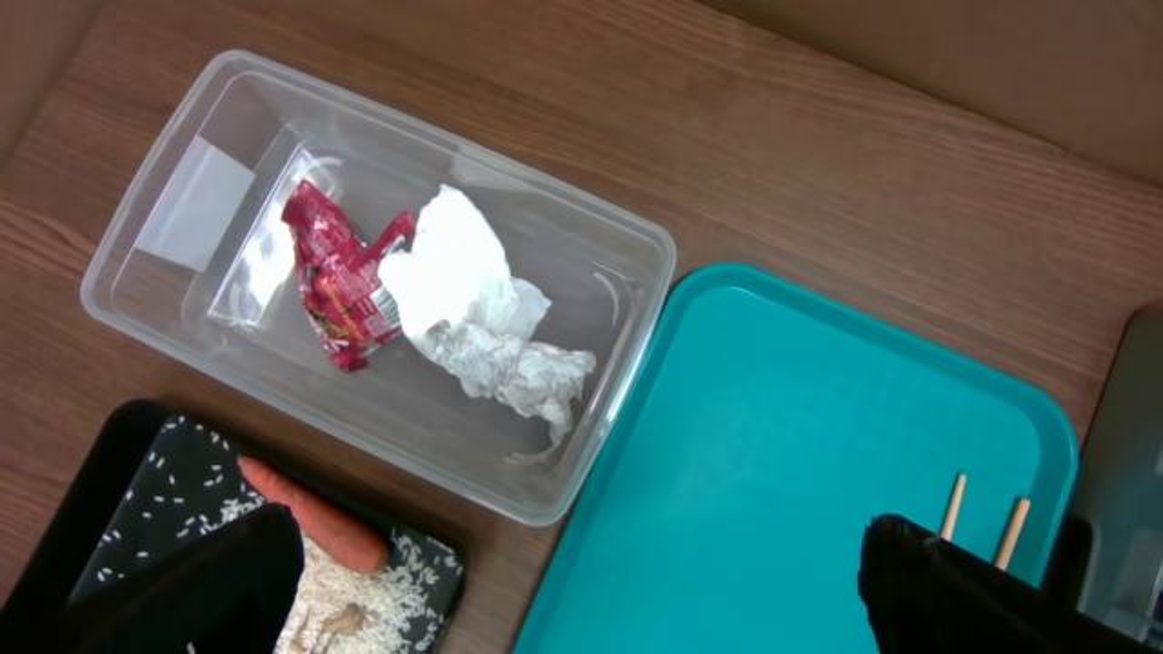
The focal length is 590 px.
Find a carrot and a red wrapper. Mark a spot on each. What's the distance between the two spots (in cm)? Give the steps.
Carrot: pixel (346, 538), depth ≈ 39.9 cm
Red wrapper: pixel (349, 302), depth ≈ 40.8 cm
Offset across the image ≈ 16.1 cm
Depth offset = 40.8 - 39.9 = 0.9 cm
Total distance = √(offset across the image² + depth offset²) = √(16.1² + 0.9²) = 16.1 cm
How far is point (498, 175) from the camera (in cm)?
38.7
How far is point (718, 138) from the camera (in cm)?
46.0
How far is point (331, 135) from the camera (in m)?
0.430
